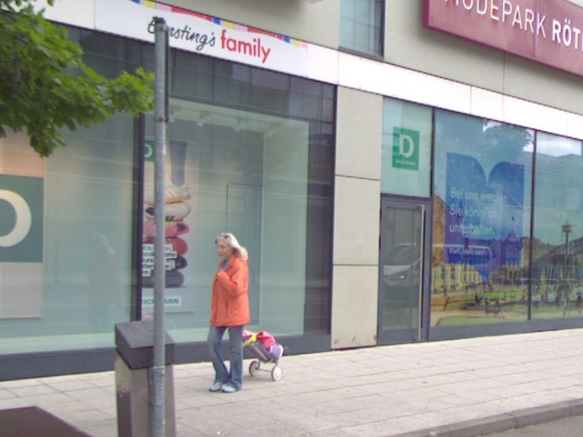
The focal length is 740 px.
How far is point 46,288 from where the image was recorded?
924 centimetres

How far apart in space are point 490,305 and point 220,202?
5200mm

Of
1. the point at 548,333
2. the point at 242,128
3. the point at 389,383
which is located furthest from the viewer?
the point at 548,333

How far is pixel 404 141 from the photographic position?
37.9 feet

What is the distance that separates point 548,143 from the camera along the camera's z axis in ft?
46.0

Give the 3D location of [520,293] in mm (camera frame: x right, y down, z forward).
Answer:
(4195, 1326, 13415)

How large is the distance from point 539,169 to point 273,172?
555 cm

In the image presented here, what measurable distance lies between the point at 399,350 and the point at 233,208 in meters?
3.15

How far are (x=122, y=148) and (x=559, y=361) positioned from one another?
21.7 ft

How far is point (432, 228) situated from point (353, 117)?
2372mm

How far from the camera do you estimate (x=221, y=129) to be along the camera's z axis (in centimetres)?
1092

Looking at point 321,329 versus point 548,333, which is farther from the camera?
point 548,333

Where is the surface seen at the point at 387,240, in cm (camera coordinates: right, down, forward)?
(147, 32, 1118)

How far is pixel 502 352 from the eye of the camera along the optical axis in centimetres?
1059

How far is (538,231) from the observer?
13885 millimetres

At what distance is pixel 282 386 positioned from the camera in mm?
7807

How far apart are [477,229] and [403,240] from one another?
1951 mm

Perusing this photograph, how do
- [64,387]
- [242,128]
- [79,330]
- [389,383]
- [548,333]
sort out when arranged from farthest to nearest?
[548,333] → [242,128] → [79,330] → [389,383] → [64,387]

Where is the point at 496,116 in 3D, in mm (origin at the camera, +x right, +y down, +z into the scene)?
(3598, -1701, 13034)

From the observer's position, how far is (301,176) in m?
10.7

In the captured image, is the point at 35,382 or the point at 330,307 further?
the point at 330,307

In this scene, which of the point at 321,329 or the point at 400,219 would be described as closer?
the point at 321,329

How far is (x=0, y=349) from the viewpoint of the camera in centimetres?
810
